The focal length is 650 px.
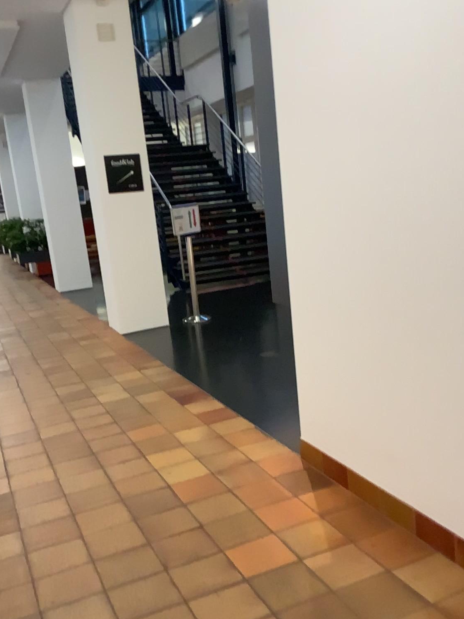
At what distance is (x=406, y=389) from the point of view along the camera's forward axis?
2.63 meters

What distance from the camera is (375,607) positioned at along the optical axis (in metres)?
2.29

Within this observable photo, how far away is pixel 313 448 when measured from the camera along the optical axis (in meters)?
3.48

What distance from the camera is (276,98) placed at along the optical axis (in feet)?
10.6

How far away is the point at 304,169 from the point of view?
123 inches

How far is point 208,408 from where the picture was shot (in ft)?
15.4

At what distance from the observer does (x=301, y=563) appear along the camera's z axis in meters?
2.61

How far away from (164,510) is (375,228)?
1.70m

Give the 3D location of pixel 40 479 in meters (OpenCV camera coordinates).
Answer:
(-1.10, 0.98, 3.73)

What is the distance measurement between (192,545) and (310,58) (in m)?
2.20

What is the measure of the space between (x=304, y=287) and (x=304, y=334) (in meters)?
0.24

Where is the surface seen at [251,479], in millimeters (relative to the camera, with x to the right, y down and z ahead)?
(104, 906, 3437)

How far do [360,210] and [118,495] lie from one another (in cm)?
193

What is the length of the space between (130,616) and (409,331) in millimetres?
1515

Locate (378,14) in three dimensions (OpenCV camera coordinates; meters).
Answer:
(0.54, -1.08, 2.43)

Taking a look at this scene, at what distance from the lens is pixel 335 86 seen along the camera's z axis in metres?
2.76

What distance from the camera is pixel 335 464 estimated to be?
3.34 meters
